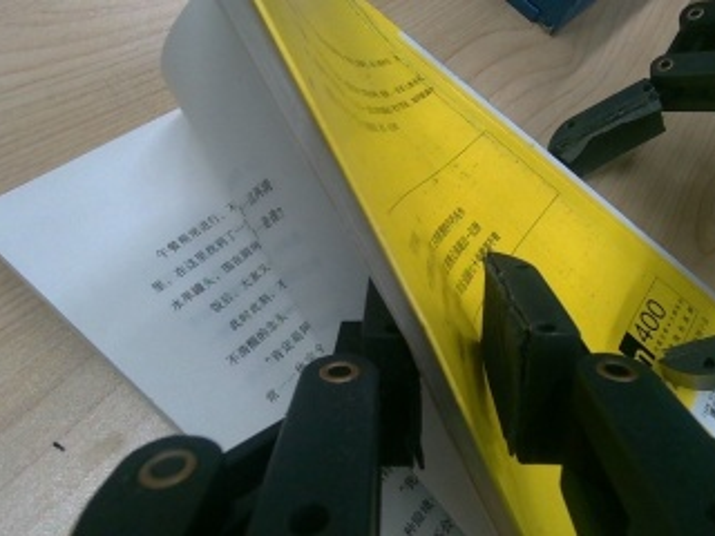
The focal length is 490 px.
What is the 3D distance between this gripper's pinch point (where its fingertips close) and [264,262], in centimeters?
6.2

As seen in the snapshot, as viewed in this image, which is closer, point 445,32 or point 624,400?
point 624,400

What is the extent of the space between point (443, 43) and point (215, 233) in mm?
130

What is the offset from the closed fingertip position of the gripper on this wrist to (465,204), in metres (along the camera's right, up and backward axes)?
(0.015, 0.028, -0.039)

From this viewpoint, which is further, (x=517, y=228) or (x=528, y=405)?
(x=517, y=228)

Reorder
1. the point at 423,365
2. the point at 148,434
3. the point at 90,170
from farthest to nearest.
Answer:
the point at 90,170 → the point at 148,434 → the point at 423,365

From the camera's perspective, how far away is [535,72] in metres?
0.212

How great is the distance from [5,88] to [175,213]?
0.215 ft

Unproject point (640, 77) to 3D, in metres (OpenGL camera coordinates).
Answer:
(0.140, 0.095, -0.228)

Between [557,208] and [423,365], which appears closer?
[423,365]

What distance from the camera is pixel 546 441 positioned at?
0.075 metres

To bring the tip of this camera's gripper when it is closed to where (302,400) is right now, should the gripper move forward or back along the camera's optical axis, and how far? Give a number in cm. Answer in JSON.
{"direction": "back", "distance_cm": 4.6}

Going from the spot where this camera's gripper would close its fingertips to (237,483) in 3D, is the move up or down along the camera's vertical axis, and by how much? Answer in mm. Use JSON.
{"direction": "down", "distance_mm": 20}

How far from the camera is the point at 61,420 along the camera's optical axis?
0.124 metres

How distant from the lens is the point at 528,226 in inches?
6.27

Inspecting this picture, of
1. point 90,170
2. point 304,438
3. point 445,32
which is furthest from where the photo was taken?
point 445,32

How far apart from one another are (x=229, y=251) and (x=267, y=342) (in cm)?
3.1

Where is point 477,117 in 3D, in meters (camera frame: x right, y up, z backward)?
(0.044, 0.055, -0.174)

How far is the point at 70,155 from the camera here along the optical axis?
15.3cm

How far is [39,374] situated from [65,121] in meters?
0.078

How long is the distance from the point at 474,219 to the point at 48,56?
0.147m

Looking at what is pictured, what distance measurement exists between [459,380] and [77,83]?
0.511ft

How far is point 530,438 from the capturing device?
2.98 inches

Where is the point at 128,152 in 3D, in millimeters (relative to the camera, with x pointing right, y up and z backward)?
(-70, 36, -156)

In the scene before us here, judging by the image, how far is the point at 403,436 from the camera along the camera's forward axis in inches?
3.13

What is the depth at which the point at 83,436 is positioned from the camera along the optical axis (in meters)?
0.123

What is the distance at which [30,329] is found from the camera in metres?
0.131
